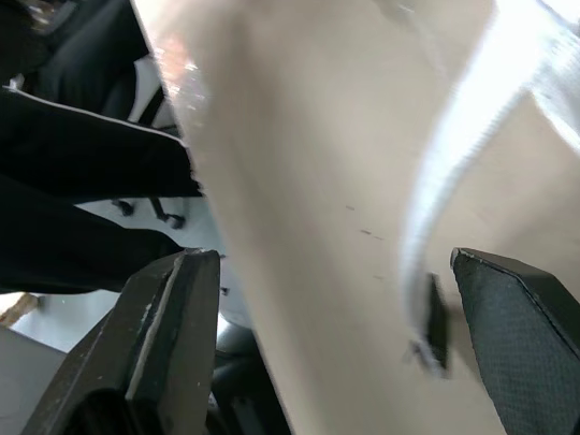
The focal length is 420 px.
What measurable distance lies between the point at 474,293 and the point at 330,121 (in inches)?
3.85

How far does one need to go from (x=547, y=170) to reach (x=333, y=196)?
7.1cm

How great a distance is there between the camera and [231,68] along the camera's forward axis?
0.225m

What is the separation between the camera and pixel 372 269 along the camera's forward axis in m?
0.138

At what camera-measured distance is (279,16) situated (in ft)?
0.682

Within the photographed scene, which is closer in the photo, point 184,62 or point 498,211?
point 498,211

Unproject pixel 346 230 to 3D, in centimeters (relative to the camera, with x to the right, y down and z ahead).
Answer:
(2.0, 0.5, 15.0)

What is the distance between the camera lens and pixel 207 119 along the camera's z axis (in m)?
0.228

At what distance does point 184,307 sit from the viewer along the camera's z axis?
7.0 cm

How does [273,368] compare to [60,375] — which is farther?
[273,368]

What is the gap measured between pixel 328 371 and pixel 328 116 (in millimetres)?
97

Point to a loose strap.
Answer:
[444,162]

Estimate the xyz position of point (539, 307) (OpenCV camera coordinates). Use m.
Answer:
(0.040, 0.015, 0.067)

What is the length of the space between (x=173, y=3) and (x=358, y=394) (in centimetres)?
28.4

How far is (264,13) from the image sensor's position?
21.7 cm

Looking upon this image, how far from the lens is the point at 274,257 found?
0.170 metres

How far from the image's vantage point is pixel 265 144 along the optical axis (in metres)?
0.191

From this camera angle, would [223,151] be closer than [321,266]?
No
